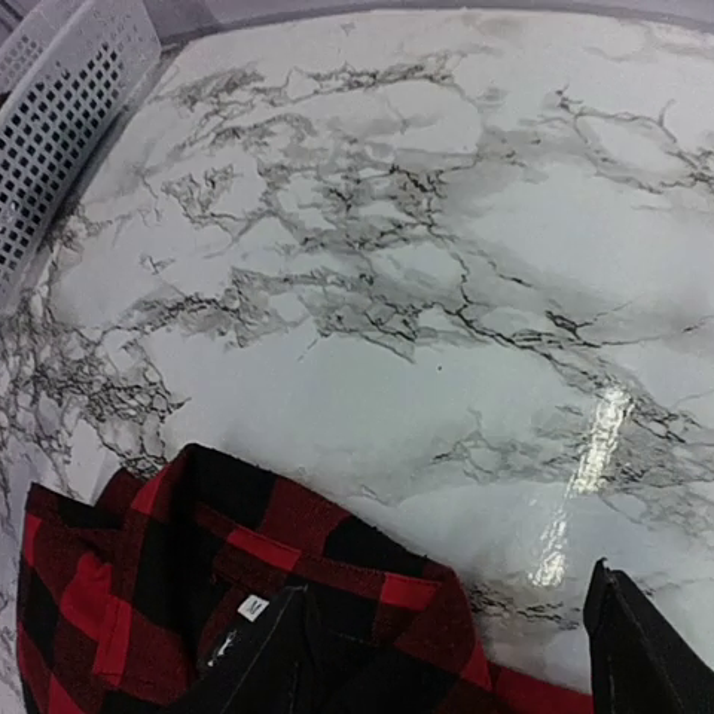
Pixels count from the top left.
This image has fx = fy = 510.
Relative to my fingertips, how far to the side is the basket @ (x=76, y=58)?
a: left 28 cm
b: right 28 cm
a
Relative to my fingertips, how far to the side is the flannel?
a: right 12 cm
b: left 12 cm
b
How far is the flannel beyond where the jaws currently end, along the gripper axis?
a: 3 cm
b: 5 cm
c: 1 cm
b
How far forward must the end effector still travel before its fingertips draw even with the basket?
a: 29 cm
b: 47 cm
a
